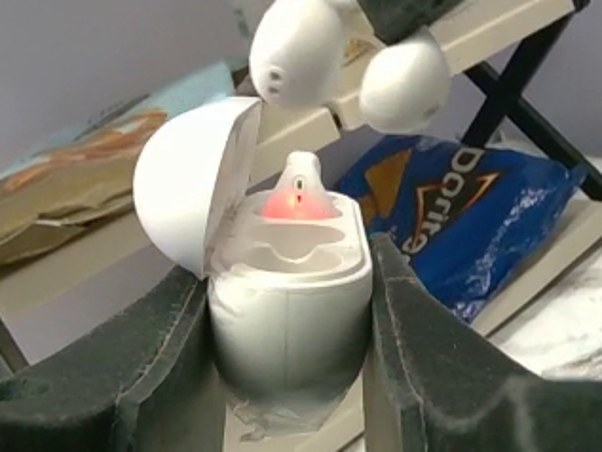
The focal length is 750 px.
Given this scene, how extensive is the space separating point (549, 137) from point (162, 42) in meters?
0.376

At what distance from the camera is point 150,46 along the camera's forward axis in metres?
0.689

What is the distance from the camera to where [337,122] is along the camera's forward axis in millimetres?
490

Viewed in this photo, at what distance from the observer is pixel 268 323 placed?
0.099 metres

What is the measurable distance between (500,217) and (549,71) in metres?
0.324

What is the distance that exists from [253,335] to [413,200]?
0.606 metres

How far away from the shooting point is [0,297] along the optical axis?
39.8cm

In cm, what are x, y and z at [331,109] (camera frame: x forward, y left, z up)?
(48.8, -2.0, 7.8)

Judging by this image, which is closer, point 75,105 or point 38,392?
point 38,392

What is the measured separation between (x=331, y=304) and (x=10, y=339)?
0.372 meters

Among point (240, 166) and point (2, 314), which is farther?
point (2, 314)

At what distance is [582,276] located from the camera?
62.2 cm

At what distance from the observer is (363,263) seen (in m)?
0.109

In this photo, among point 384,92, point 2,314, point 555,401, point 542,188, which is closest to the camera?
point 555,401

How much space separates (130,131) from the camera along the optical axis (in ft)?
1.537

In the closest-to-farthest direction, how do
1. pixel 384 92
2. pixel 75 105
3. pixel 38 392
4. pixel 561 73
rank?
pixel 38 392 < pixel 384 92 < pixel 75 105 < pixel 561 73

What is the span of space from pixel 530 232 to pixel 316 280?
522 mm

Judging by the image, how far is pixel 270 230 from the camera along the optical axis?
11.8 centimetres

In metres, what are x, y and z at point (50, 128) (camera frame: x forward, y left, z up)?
(0.656, 0.220, 0.087)

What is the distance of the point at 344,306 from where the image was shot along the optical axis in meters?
0.101

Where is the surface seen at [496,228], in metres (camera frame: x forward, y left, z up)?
(0.597, -0.158, -0.002)

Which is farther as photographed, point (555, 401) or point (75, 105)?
point (75, 105)

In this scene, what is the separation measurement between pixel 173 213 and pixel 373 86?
3.2cm
